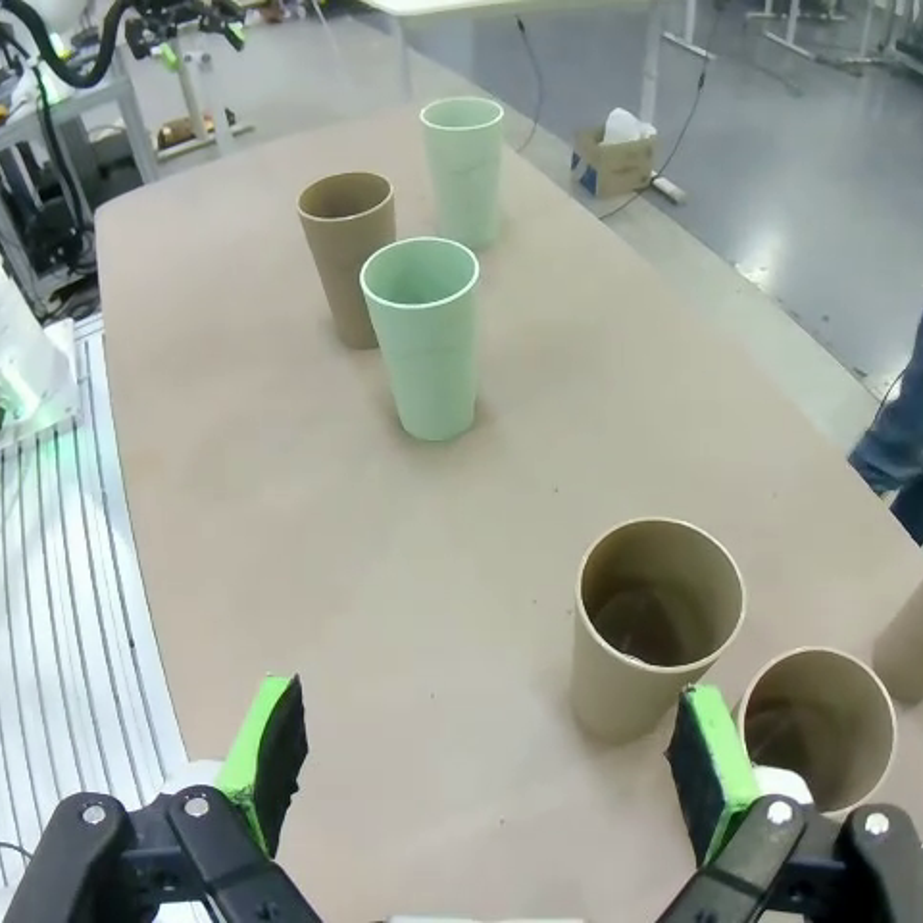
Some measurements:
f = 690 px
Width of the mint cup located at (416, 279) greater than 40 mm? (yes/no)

yes

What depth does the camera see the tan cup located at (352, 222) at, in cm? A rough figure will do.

That's 55 cm.

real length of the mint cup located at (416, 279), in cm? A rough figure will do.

close to 17 cm

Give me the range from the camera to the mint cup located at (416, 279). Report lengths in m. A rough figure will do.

About 0.54 m from the camera.

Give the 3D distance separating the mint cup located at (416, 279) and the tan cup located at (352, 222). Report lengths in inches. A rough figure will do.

Around 3 in, point to point.

